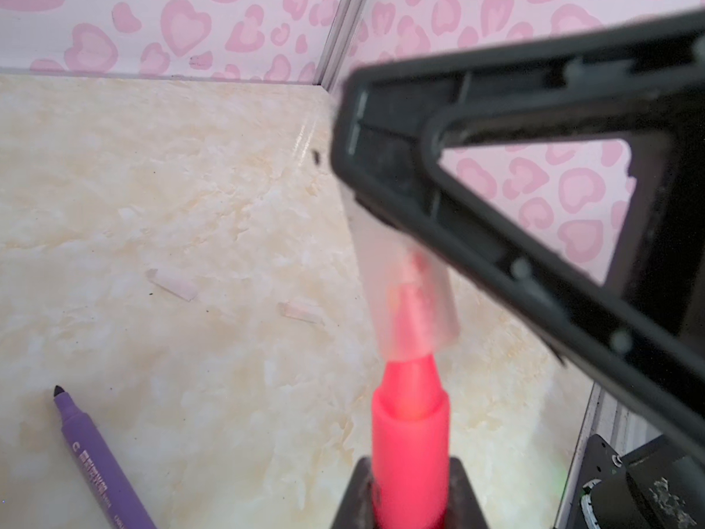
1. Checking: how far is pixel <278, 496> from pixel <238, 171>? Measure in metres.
About 0.361 meters
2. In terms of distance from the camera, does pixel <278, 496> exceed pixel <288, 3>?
Nope
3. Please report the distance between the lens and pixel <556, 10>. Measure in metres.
About 0.543 meters
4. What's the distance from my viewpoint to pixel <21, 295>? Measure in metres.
About 0.330 meters
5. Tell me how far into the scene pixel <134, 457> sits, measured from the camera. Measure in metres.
About 0.289 meters
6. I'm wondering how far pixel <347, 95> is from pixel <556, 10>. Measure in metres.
About 0.666 meters
